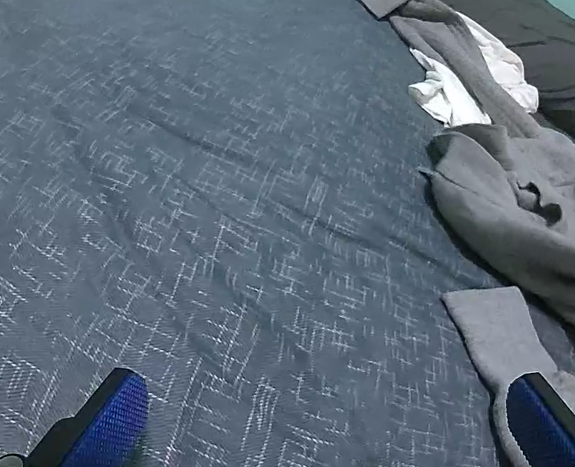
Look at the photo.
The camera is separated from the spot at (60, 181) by 20 centimeters.
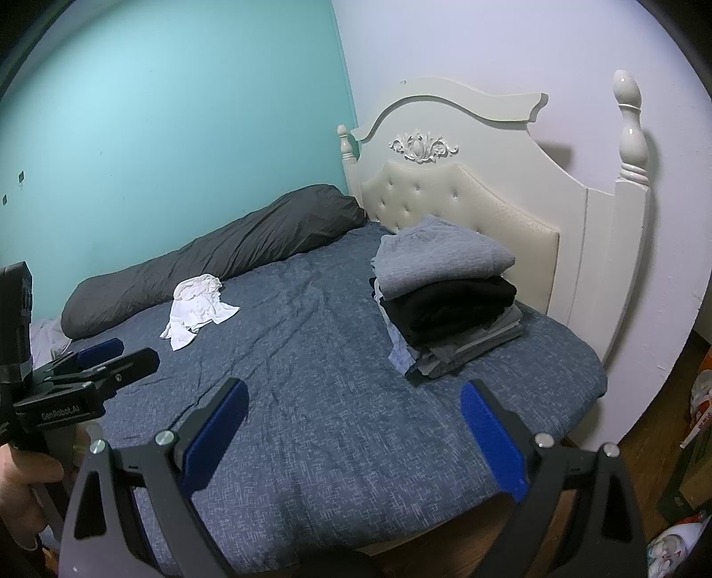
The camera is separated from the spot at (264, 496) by 36 centimeters.
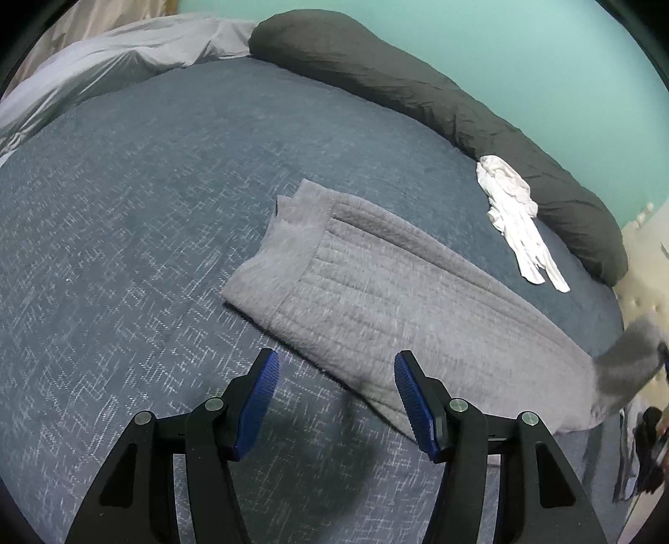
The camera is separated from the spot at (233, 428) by 7 centimeters.
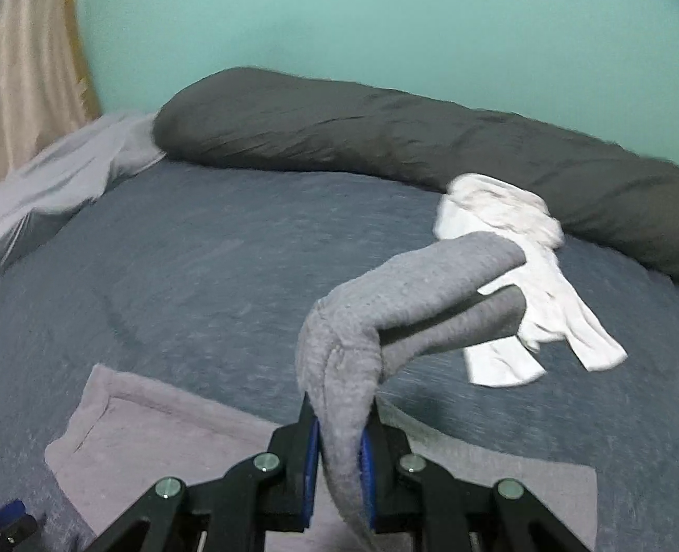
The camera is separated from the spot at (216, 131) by 72 centimeters.
